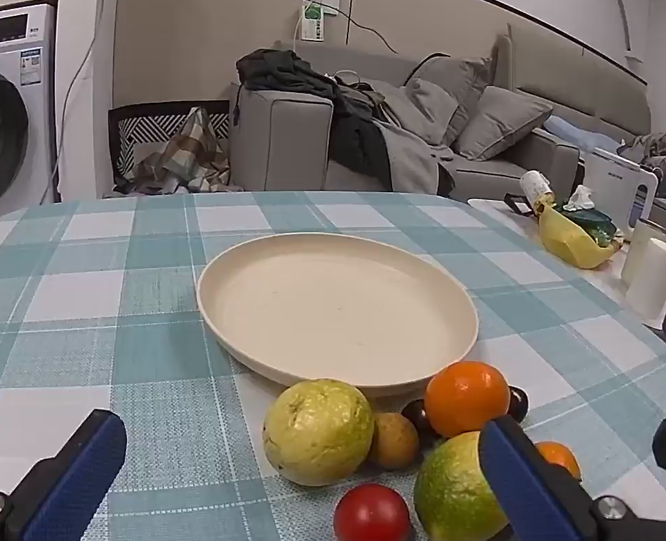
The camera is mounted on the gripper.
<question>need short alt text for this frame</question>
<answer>Fruit beside an empty plate on a checked tablecloth</answer>
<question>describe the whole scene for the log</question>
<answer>A gripper is over a table with a checked cloth, facing a round empty plate with assorted fruit in front of it. Behind the table is a grey sofa with clothes and cushions on it. A white appliance stands at the left and a cluttered white surface is at the right.</answer>
<question>the depth at the low side table at column 520, row 219? [meters]</question>
<answer>0.934 m</answer>
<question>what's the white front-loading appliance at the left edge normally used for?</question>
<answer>Washing clothes</answer>
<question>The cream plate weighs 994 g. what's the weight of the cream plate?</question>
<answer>994 g</answer>
